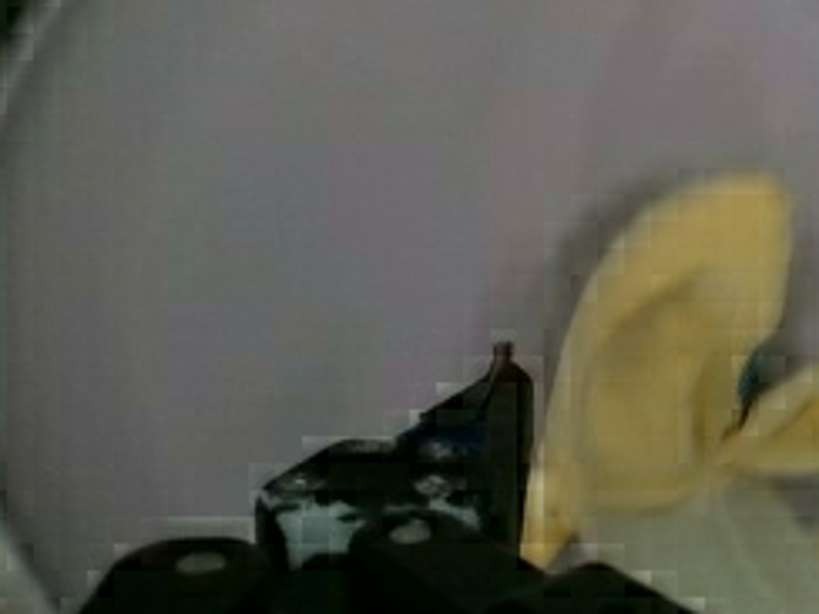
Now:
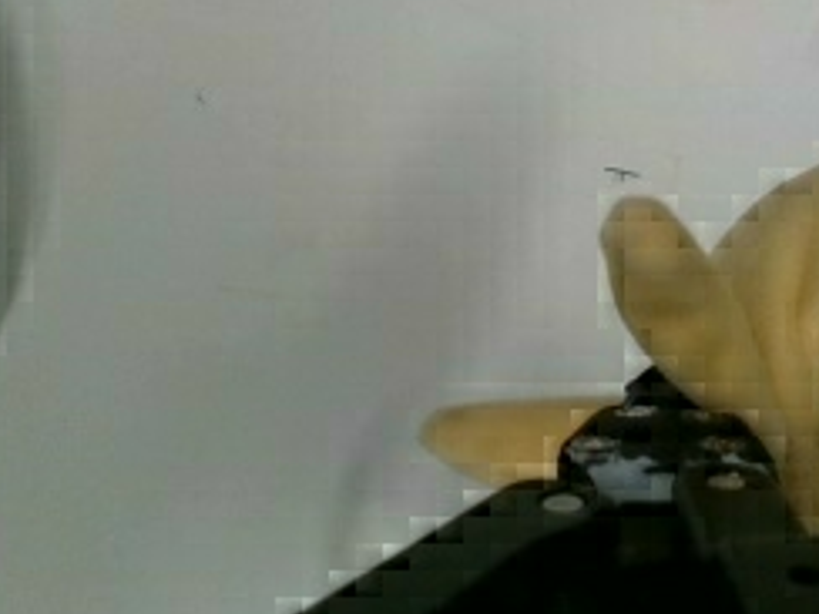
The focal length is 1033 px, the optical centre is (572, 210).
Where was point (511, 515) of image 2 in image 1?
on the gripper
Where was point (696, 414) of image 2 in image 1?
on the gripper
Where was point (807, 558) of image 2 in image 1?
on the gripper
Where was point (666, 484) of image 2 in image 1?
on the gripper
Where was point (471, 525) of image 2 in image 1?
on the gripper
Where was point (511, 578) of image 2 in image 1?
on the gripper
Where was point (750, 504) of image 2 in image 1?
on the gripper
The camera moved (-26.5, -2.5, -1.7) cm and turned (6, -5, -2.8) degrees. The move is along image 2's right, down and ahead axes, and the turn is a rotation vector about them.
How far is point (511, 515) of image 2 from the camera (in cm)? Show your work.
Same point in image 1: it moves with the camera, so can't triangulate
Depth ≈ 10.6 cm
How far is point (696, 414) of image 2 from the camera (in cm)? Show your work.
Same point in image 1: it moves with the camera, so can't triangulate
Depth ≈ 13.9 cm
